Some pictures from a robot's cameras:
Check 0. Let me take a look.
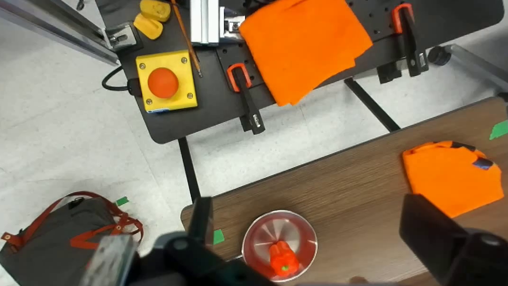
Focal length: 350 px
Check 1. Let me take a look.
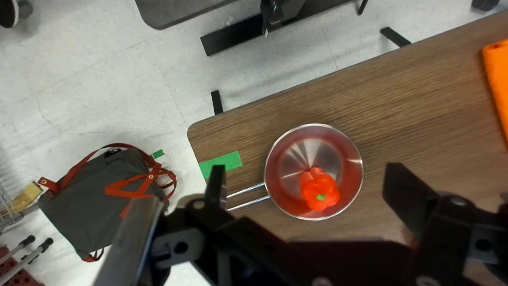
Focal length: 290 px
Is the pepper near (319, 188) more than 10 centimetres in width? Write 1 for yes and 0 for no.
0
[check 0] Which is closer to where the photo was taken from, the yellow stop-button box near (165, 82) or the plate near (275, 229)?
the yellow stop-button box
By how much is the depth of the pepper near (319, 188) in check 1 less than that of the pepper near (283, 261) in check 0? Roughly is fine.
22 centimetres
